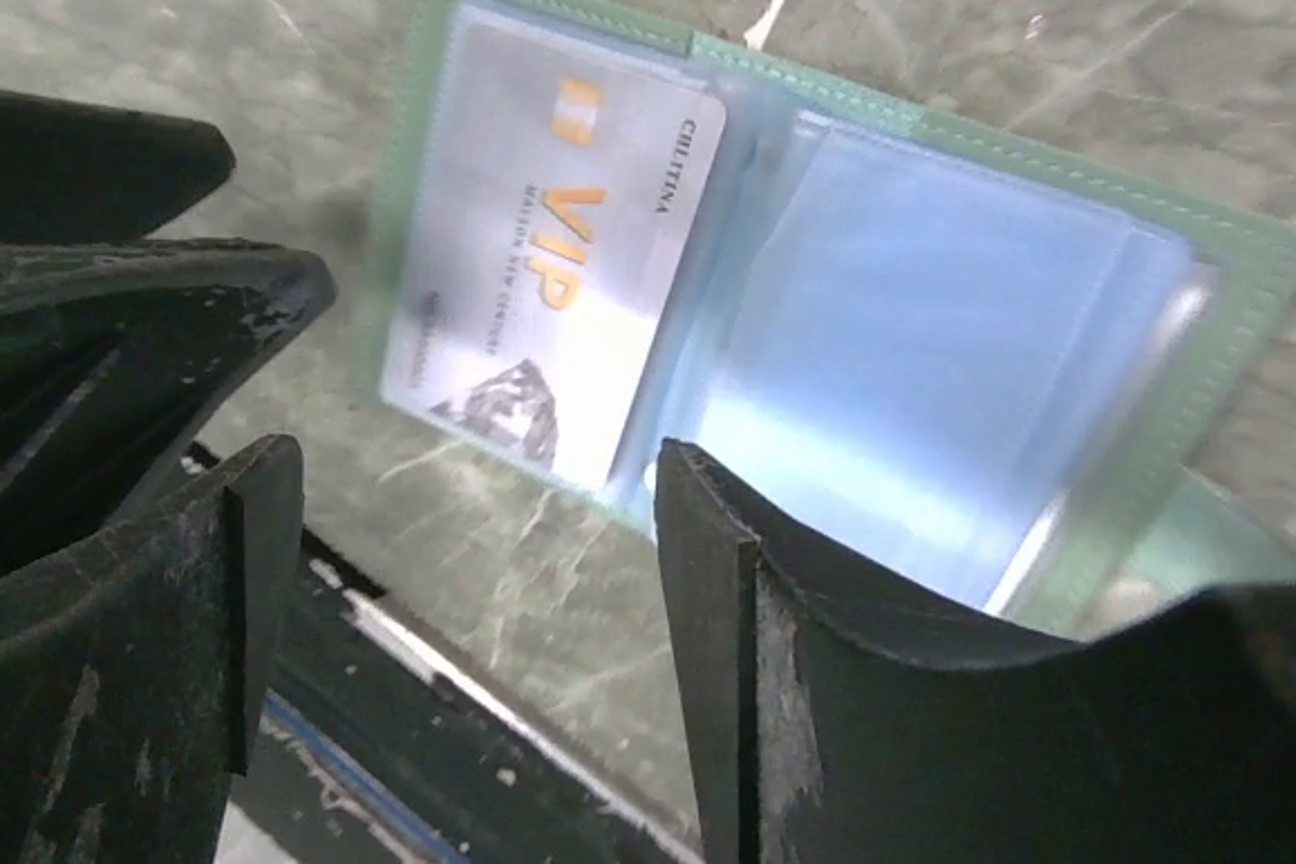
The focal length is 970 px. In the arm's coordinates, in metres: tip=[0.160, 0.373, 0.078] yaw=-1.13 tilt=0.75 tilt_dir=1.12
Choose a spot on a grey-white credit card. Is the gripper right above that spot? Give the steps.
Grey-white credit card: pixel (578, 126)
Spot straight below the gripper: (628, 365)
Error right in the picture ≈ -0.010 m
Error up in the picture ≈ 0.047 m
Picture right, in the arm's axes = (cos(yaw), sin(yaw)) = (cos(-1.13), sin(-1.13)) = (0.427, -0.904)
Picture up, in the arm's axes = (-sin(yaw), cos(yaw)) = (0.904, 0.427)
Move = error right × picture right + error up × picture up = -0.010 × (0.427, -0.904) + 0.047 × (0.904, 0.427) = (0.038, 0.029) m
Goal = tip + move = (0.160, 0.373) + (0.038, 0.029) = (0.198, 0.402) m
Distance to move = √(0.038² + 0.029²) = 0.048 m
Lined up (within 0.02 m)? 0.048 ≥ 0.02, so no
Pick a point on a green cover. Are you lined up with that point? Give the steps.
Green cover: pixel (1259, 249)
Spot straight below the gripper: (628, 365)
Error right in the picture ≈ 0.099 m
Error up in the picture ≈ 0.033 m
Picture right, in the arm's axes = (cos(yaw), sin(yaw)) = (cos(-1.13), sin(-1.13)) = (0.427, -0.904)
Picture up, in the arm's axes = (-sin(yaw), cos(yaw)) = (0.904, 0.427)
Move = error right × picture right + error up × picture up = 0.099 × (0.427, -0.904) + 0.033 × (0.904, 0.427) = (0.072, -0.075) m
Goal = tip + move = (0.160, 0.373) + (0.072, -0.075) = (0.232, 0.298) m
Distance to move = √(0.072² + (-0.075)²) = 0.104 m
Lined up (within 0.02 m)? 0.104 ≥ 0.02, so no
